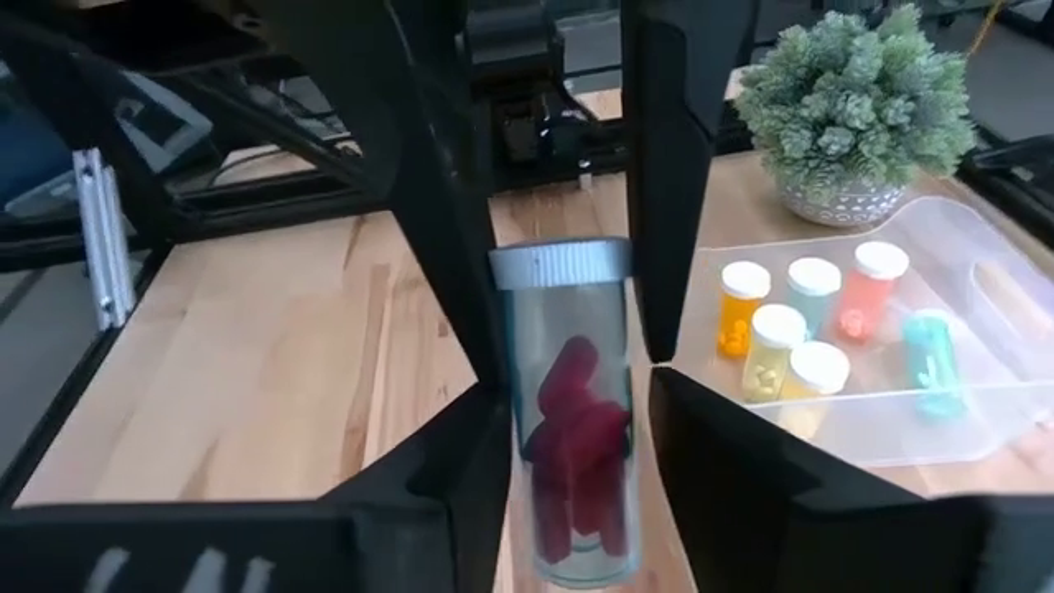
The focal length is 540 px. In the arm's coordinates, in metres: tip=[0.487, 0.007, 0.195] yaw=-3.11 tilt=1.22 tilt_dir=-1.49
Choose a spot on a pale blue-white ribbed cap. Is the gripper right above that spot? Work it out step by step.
Pale blue-white ribbed cap: at (568, 262)
Where the gripper would land: (590, 385)
Offset right in the picture ~ -0.002 m
Offset up in the picture ~ -0.003 m
Picture right, in the arm's axes = (cos(yaw), sin(yaw)) = (cos(-3.11), sin(-3.11)) = (-1.000, -0.032)
Picture up, in the arm's axes = (-sin(yaw), cos(yaw)) = (0.032, -1.000)
Move = offset right * picture right + offset up * picture up = -0.002 * (-1.000, -0.032) + (-0.003) * (0.032, -1.000) = (0.002, 0.003) m
Target = tip + move = (0.487, 0.007) + (0.002, 0.003) = (0.489, 0.010) m
Length of the move = sqrt(0.002**2 + 0.003**2) = 0.004 m
Lined up (within 0.02 m)? 0.004 < 0.02, so yes
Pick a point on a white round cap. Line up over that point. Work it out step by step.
White round cap: at (817, 359)
Where the gripper would land: (590, 385)
Offset right in the picture ~ 0.112 m
Offset up in the picture ~ 0.109 m
Picture right, in the arm's axes = (cos(yaw), sin(yaw)) = (cos(-3.11), sin(-3.11)) = (-1.000, -0.032)
Picture up, in the arm's axes = (-sin(yaw), cos(yaw)) = (0.032, -1.000)
Move = offset right * picture right + offset up * picture up = 0.112 * (-1.000, -0.032) + 0.109 * (0.032, -1.000) = (-0.109, -0.113) m
Target = tip + move = (0.487, 0.007) + (-0.109, -0.113) = (0.378, -0.106) m
Length of the move = sqrt((-0.109)**2 + (-0.113)**2) = 0.157 m
Already lined up (within 0.02 m)? 0.157 >= 0.02, so no
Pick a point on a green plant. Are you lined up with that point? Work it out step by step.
Green plant: at (850, 104)
Where the gripper would land: (590, 385)
Offset right in the picture ~ 0.180 m
Offset up in the picture ~ 0.265 m
Picture right, in the arm's axes = (cos(yaw), sin(yaw)) = (cos(-3.11), sin(-3.11)) = (-1.000, -0.032)
Picture up, in the arm's axes = (-sin(yaw), cos(yaw)) = (0.032, -1.000)
Move = offset right * picture right + offset up * picture up = 0.180 * (-1.000, -0.032) + 0.265 * (0.032, -1.000) = (-0.172, -0.271) m
Target = tip + move = (0.487, 0.007) + (-0.172, -0.271) = (0.315, -0.264) m
Length of the move = sqrt((-0.172)**2 + (-0.271)**2) = 0.321 m
Lined up (within 0.02 m)? 0.321 >= 0.02, so no
